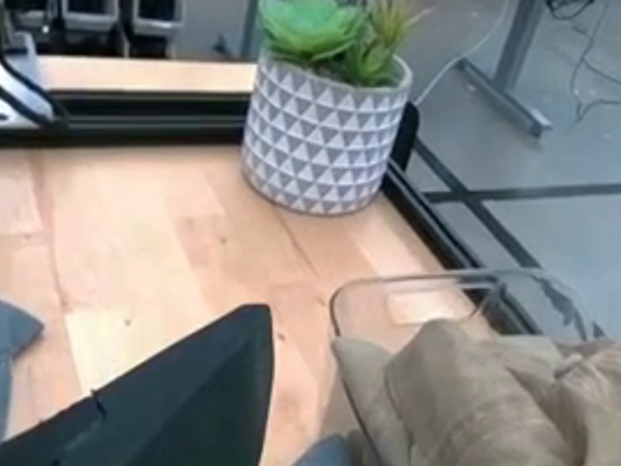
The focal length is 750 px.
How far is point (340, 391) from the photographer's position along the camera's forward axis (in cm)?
39.0

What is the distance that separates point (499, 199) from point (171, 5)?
4.020 feet

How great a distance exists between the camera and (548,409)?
0.966ft

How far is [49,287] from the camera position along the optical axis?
509 millimetres

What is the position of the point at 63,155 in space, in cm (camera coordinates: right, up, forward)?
(-20.3, 6.5, 63.7)

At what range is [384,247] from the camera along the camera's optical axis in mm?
624

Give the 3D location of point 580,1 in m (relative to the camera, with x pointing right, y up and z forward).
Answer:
(1.744, 1.496, 4.562)

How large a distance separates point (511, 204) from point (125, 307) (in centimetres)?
213.5

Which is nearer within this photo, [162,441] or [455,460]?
[162,441]

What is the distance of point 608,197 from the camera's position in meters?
2.658

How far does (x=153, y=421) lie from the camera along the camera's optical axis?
0.232 ft

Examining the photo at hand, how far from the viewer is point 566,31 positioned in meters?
4.220

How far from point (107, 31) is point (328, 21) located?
5.790 feet

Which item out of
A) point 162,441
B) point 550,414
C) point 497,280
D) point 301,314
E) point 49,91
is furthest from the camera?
point 49,91

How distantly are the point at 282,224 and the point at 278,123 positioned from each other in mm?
84

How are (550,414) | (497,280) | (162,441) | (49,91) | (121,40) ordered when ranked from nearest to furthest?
(162,441) < (550,414) < (497,280) < (49,91) < (121,40)

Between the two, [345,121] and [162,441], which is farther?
[345,121]

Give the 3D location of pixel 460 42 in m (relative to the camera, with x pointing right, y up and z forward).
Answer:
(0.772, 0.973, 3.692)

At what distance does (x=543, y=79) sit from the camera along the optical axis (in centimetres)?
351.6

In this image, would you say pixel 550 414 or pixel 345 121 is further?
pixel 345 121

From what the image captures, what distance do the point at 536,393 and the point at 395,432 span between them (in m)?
0.068

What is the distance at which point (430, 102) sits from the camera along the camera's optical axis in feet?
9.903

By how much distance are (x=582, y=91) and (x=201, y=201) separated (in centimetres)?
330.1
